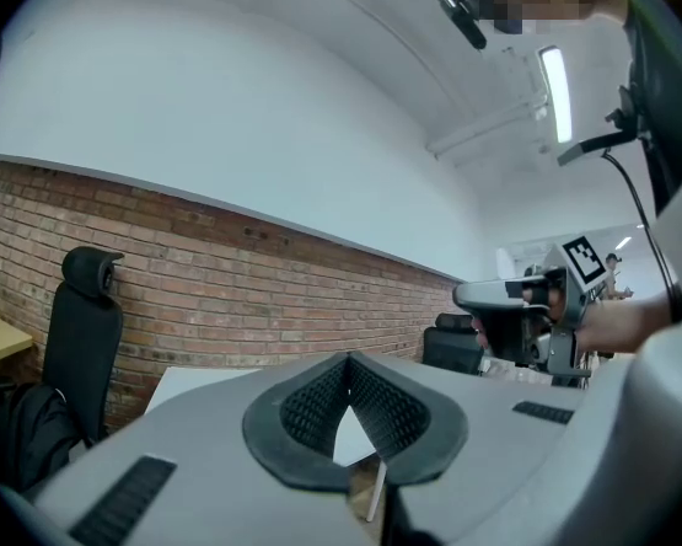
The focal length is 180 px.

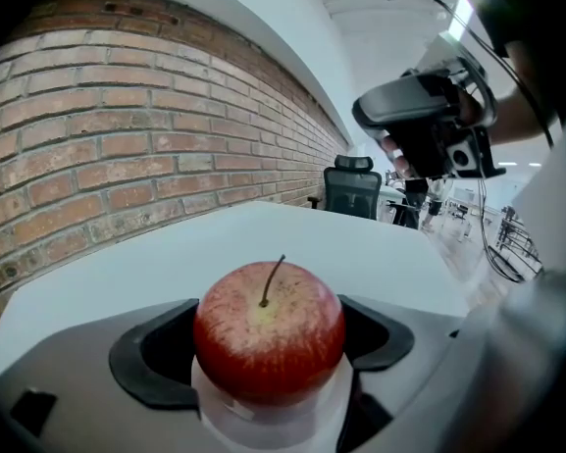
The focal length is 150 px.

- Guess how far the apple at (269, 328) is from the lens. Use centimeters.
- approx. 6.0 centimeters
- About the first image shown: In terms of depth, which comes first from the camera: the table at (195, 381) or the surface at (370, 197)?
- the table at (195, 381)
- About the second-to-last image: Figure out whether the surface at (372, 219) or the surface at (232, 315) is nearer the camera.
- the surface at (232, 315)
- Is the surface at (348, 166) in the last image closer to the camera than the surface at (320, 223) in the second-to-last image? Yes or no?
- no
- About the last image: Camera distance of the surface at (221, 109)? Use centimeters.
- approx. 37.8 centimeters
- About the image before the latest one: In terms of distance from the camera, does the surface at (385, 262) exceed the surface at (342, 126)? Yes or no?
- yes
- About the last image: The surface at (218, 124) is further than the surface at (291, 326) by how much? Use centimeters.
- approx. 32.4 centimeters
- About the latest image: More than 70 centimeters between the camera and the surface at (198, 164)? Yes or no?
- no
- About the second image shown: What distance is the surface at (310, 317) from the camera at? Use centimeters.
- approx. 6.6 centimeters
